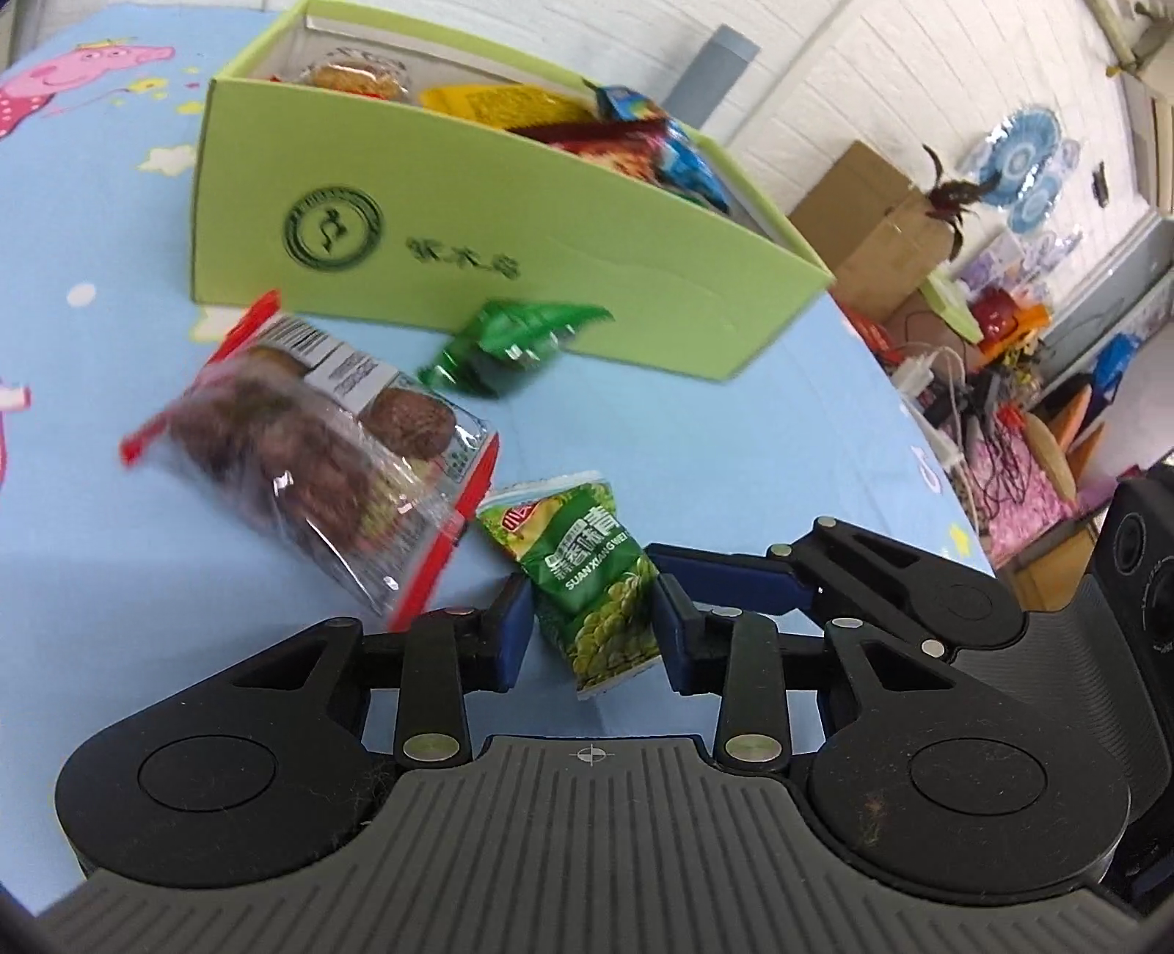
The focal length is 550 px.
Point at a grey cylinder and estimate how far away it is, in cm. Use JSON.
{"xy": [720, 66], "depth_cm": 51.0}
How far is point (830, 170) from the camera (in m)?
0.789
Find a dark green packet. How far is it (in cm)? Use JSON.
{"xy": [513, 344], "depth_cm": 18.2}
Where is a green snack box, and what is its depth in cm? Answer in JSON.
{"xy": [499, 249], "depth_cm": 19.0}
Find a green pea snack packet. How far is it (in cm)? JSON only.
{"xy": [594, 579], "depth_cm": 13.8}
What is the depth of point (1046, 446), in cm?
150.5
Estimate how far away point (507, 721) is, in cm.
14.4
